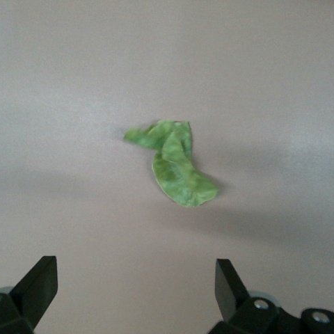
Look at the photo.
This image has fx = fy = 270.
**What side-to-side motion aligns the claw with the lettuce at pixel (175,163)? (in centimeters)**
My estimate is 4cm to the right.

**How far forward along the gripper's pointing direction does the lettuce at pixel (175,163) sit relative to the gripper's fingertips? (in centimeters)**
Approx. 18cm.

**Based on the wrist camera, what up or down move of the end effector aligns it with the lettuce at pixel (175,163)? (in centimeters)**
Nudge it 5cm up.

